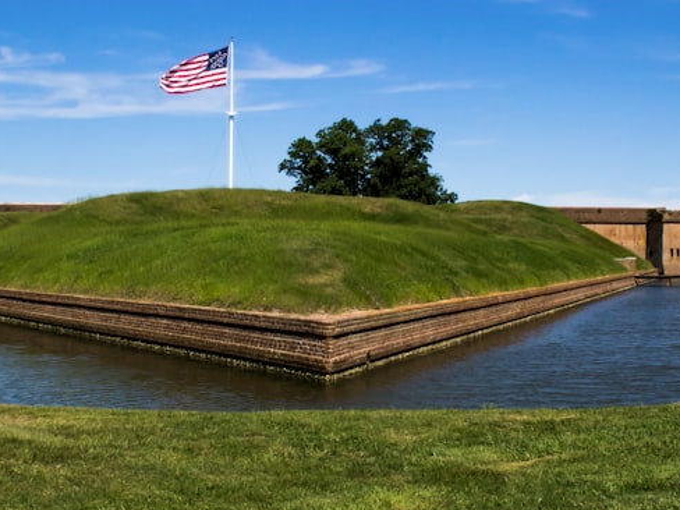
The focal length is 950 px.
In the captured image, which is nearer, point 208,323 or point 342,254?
point 208,323

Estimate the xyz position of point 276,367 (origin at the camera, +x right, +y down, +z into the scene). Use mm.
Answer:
(-1427, 2540, 21547)

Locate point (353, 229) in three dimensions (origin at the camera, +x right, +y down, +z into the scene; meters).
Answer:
(0.57, -1.08, 40.53)

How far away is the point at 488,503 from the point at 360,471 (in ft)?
5.14

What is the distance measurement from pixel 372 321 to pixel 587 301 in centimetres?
2975

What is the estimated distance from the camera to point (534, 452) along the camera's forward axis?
893cm

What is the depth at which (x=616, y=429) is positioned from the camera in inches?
387

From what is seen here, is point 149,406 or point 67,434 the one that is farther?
point 149,406

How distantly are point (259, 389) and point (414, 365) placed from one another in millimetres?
5212

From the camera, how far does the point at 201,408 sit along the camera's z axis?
16.0 m

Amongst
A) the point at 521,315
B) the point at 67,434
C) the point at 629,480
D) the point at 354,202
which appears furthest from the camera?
the point at 354,202

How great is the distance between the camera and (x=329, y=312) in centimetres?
2299

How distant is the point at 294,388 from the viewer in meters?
19.0

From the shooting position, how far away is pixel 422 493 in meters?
7.40

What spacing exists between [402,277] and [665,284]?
158ft

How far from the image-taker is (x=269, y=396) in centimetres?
1770

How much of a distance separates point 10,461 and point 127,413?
332 centimetres

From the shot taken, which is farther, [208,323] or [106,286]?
[106,286]

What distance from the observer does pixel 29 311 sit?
34.0 meters

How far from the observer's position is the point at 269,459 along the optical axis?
887 cm

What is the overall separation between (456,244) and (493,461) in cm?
3700

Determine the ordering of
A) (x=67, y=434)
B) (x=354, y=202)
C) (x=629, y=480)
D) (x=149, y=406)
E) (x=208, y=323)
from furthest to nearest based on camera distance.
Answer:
(x=354, y=202) > (x=208, y=323) > (x=149, y=406) > (x=67, y=434) > (x=629, y=480)

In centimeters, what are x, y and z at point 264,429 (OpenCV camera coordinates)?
(-83, 192, 1043)
